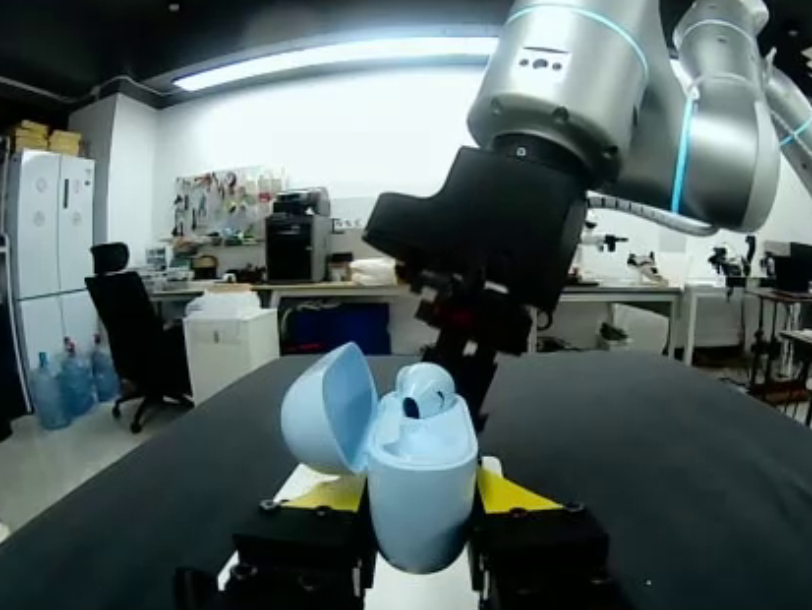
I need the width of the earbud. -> About 0.015 m
